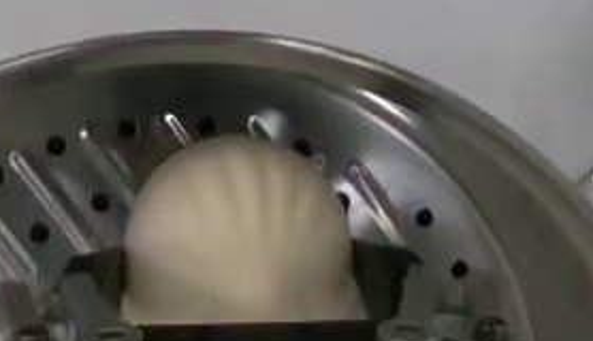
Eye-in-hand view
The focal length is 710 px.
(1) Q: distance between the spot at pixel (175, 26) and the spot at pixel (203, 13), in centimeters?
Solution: 1.7
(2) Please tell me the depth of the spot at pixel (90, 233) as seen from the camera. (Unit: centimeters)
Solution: 24.5
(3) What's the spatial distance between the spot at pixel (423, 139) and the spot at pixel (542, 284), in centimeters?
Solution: 7.3
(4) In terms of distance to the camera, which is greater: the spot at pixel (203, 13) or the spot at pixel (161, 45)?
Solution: spot at pixel (203, 13)
